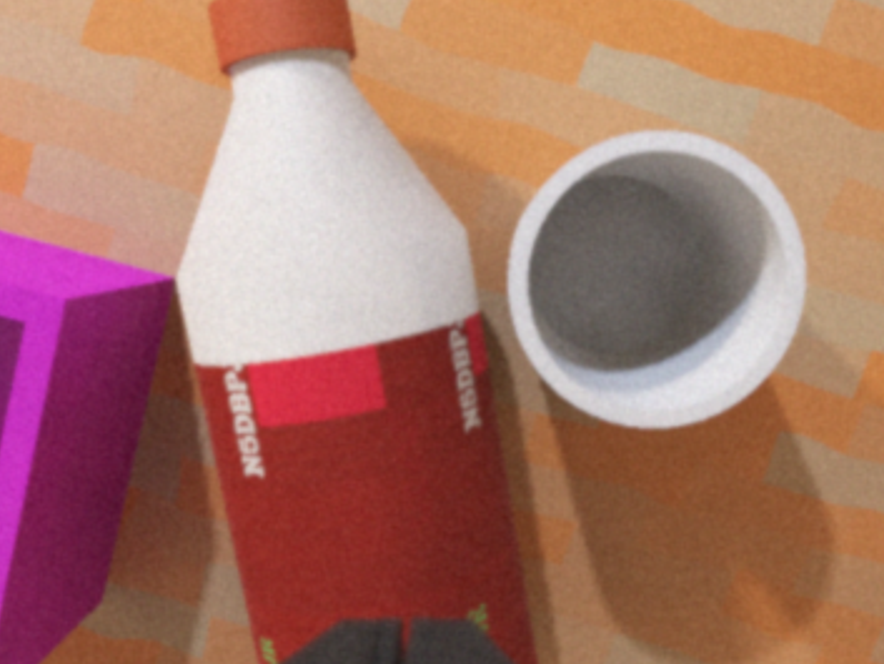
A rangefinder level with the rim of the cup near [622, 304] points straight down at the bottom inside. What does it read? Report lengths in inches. 2.3
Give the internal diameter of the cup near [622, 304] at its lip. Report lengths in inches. 2.0
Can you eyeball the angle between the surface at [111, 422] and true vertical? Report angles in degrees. 0
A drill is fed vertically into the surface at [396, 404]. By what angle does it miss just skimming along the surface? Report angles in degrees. 64
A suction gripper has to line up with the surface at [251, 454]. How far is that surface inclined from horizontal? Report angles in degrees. 31
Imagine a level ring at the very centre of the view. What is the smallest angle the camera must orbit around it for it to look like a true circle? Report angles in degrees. 9
